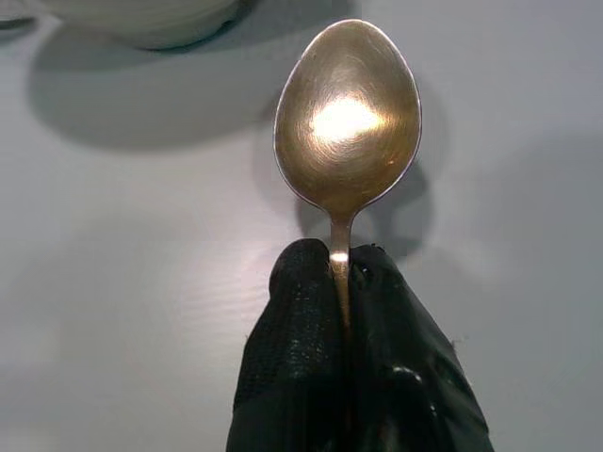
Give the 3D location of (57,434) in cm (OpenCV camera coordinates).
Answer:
(-8.3, 7.0, 12.8)

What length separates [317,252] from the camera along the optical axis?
9.3 cm

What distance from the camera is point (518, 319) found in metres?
0.132

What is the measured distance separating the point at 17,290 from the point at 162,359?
70 mm

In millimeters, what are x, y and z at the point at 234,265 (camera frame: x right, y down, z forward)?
(-28, 15, 150)

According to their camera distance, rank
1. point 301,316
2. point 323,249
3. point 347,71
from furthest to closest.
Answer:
point 347,71
point 323,249
point 301,316

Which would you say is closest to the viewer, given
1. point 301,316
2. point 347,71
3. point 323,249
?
point 301,316

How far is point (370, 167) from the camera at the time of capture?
4.28 inches

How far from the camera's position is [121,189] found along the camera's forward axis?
0.169 meters

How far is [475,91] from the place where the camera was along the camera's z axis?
0.175 metres

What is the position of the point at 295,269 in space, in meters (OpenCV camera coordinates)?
(-0.002, 0.009, 0.082)

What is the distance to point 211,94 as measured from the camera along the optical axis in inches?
7.37

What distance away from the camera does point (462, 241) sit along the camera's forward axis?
0.474 feet

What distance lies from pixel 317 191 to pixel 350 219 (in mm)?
12

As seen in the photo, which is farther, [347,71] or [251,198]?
[251,198]

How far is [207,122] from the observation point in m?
0.180

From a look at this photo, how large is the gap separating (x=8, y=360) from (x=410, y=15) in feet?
0.776

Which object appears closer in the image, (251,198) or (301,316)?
(301,316)

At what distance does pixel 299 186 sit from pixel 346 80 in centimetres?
3.9

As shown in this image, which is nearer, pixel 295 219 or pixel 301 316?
pixel 301 316

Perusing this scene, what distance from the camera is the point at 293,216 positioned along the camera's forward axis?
153 millimetres

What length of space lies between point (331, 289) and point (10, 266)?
0.151m
